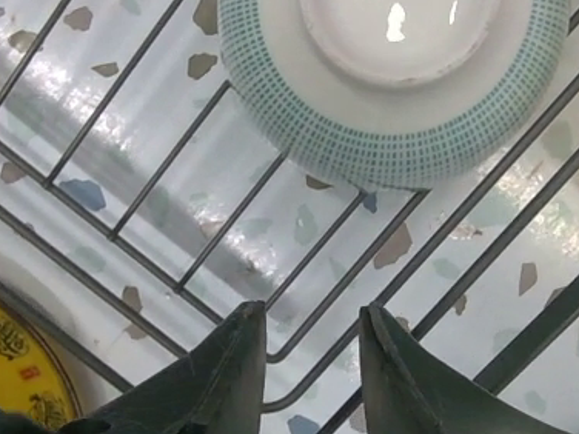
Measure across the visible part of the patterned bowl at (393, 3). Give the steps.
True span ≈ 9.5 cm
Edge pixels: (220, 26), (567, 26)
Span in the image = 567 - 220 = 347 px
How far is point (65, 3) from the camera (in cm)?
22.4
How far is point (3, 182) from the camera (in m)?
0.24
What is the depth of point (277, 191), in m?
0.24
